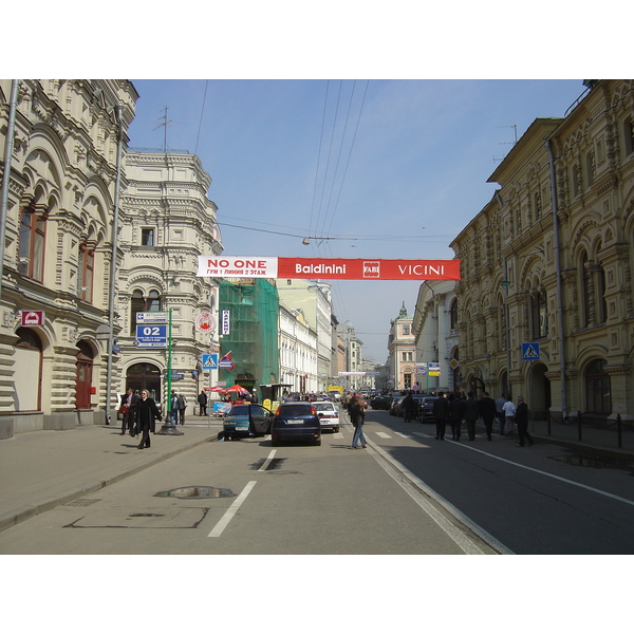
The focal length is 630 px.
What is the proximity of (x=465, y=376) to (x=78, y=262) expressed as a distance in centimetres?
3075

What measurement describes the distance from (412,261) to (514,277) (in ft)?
49.9

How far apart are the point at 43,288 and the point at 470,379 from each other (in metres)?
32.2

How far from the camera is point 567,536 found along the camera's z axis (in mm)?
7613

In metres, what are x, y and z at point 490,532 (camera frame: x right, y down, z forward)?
(2.13, 2.64, 7.77)

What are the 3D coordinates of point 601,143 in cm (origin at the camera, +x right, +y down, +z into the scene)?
(1101, -672, 2447)

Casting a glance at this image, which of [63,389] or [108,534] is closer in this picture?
[108,534]

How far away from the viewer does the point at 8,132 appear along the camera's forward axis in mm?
16125

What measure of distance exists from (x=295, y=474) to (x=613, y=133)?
60.2 ft

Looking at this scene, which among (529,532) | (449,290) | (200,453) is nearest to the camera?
(529,532)

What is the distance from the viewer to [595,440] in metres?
20.3

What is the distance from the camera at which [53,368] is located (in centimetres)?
2206

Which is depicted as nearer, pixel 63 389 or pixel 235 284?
pixel 63 389

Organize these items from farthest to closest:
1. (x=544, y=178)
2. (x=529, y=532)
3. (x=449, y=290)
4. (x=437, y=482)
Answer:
(x=449, y=290), (x=544, y=178), (x=437, y=482), (x=529, y=532)

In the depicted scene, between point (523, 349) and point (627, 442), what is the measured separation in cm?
570

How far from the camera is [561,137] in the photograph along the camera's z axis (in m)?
28.5

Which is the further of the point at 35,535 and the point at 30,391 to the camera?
the point at 30,391

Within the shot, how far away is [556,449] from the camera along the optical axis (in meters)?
19.2

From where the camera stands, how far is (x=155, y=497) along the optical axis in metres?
11.0

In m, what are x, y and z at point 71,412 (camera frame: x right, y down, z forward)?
(-9.01, 3.51, 23.20)

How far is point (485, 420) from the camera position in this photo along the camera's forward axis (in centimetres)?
2345

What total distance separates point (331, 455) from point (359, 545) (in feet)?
35.6

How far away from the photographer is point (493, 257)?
40438 mm
